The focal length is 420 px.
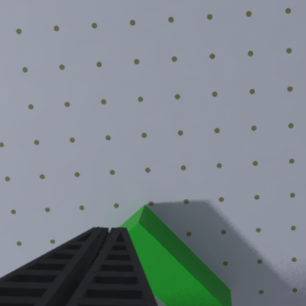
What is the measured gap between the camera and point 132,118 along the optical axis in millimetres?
297

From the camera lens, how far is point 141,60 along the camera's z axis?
0.936 feet

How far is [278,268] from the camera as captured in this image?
1.031ft

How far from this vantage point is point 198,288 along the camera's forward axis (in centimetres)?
29.4

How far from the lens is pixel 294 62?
27.2 centimetres

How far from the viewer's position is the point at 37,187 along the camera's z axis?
12.61 inches

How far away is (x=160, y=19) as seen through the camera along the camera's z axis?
10.88 inches

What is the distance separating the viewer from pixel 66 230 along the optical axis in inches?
12.87

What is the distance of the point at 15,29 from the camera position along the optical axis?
0.291 meters
